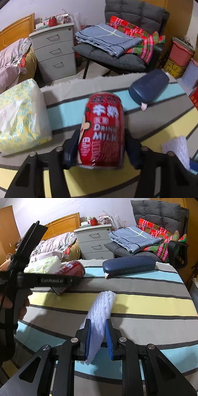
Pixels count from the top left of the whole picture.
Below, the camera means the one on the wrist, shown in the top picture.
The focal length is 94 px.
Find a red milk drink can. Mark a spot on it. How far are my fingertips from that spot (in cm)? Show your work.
Where the fingertips would meet: at (102, 130), depth ~ 13.1 cm
Red milk drink can: at (103, 130), depth ~ 8.5 cm
Ahead = object depth - fingertip depth = 8.5 - 13.1 = -4.6 cm
Right of the fingertips ~ 0.1 cm
Down from the fingertips ~ -1.2 cm
Total distance = sqrt(ahead**2 + right**2 + down**2) = sqrt((-4.6)**2 + 0.1**2 + (-1.2)**2) = 4.8 cm
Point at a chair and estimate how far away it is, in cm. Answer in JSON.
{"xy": [131, 61], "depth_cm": 35.8}
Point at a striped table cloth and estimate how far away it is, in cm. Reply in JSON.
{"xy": [172, 130], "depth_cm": 13.5}
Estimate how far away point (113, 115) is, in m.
0.097
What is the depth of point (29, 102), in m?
0.084
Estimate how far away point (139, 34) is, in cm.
43.9
